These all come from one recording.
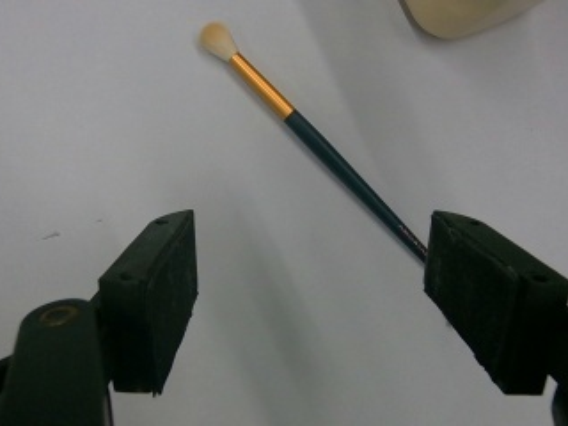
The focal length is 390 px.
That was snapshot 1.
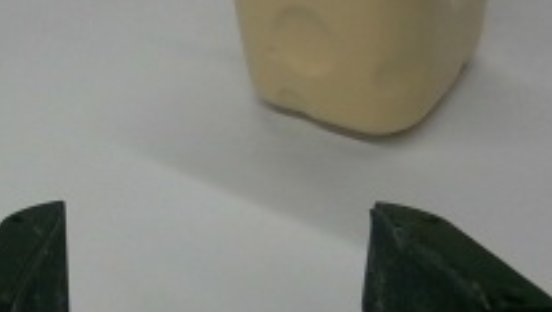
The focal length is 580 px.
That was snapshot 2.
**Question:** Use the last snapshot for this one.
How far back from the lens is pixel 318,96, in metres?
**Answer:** Measured from the camera, pixel 318,96 is 0.241 m away.

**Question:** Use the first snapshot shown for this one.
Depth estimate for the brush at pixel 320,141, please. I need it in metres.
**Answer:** Seen from the camera, the brush at pixel 320,141 lies at a depth of 0.173 m.

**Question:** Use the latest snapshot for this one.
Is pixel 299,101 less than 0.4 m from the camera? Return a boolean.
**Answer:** true

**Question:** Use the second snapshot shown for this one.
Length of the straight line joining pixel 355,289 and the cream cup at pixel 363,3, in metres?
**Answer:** Straight-line distance, pixel 355,289 to the cream cup at pixel 363,3: 0.094 m.

